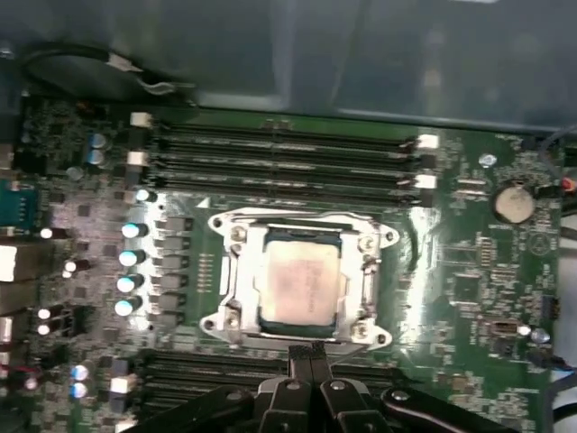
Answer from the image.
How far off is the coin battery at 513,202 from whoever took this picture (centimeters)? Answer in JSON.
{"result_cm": 19.2}
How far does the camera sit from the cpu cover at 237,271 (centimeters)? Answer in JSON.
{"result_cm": 19.0}
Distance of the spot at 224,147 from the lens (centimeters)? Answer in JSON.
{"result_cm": 19.5}
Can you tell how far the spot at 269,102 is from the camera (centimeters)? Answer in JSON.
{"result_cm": 19.1}
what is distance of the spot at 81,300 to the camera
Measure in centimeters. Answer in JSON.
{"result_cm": 19.5}
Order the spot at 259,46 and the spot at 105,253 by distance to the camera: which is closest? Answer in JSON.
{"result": "spot at 259,46"}
